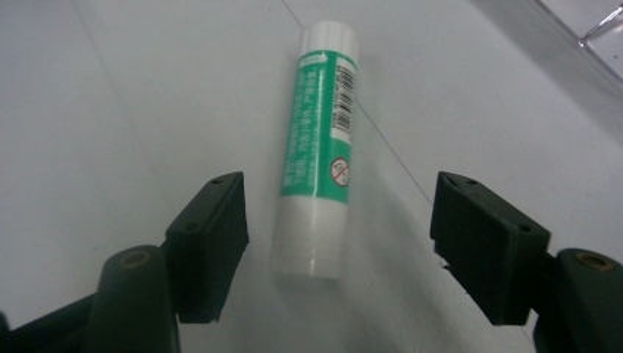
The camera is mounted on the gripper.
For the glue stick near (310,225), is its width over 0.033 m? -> no
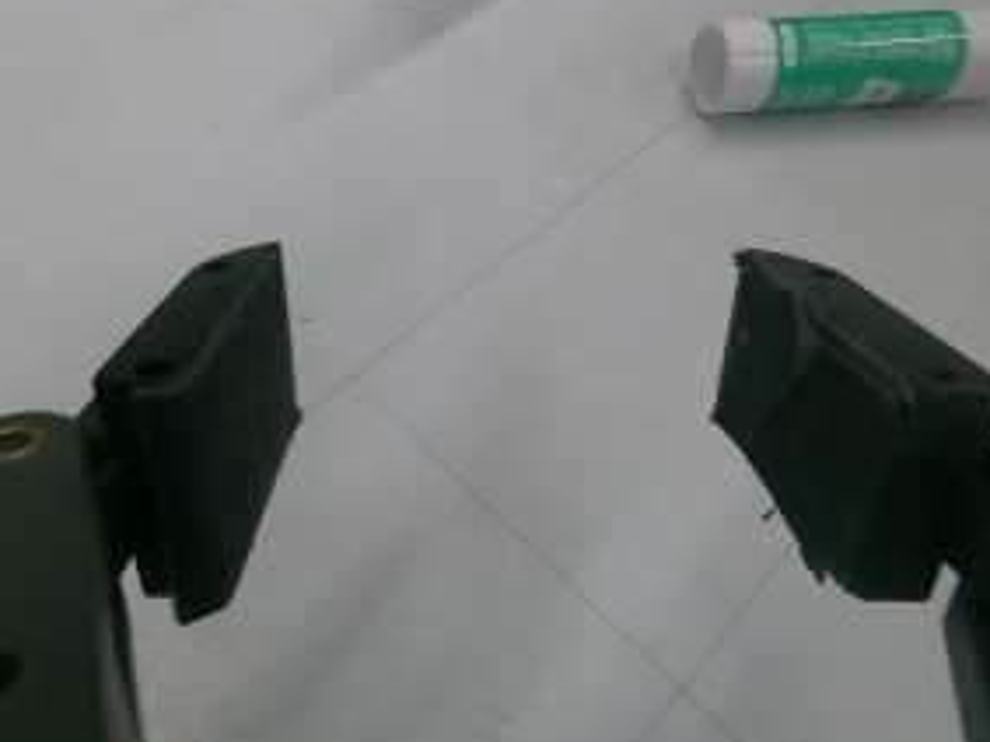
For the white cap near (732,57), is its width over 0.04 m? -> no
